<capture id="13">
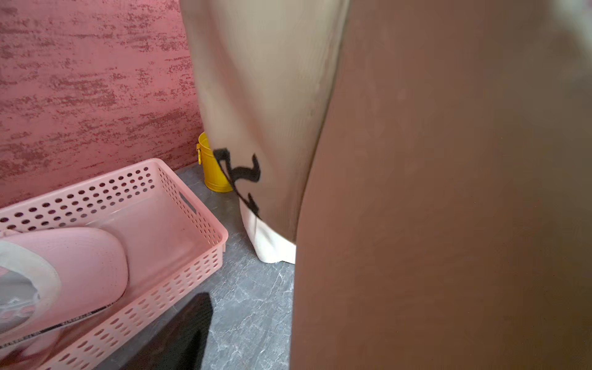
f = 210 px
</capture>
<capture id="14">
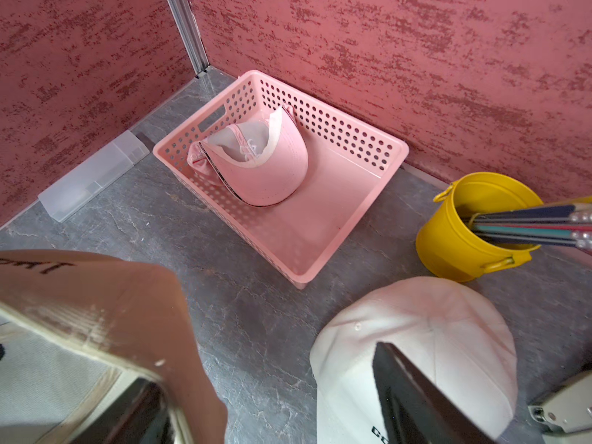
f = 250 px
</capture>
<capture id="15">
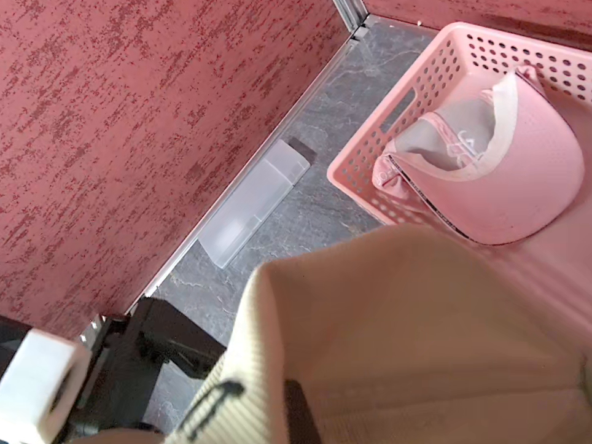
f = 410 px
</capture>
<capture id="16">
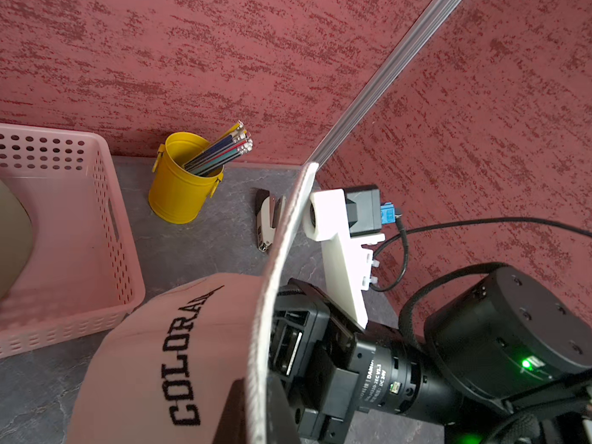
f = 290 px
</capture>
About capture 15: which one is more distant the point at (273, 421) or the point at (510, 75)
the point at (510, 75)
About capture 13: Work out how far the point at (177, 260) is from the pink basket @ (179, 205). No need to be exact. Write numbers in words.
eleven centimetres
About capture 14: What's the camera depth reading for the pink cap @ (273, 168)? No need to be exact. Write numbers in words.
forty-five centimetres
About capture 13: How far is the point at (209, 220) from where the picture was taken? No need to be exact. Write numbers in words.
thirty-six centimetres
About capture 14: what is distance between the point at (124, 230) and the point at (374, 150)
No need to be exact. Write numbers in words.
forty-six centimetres
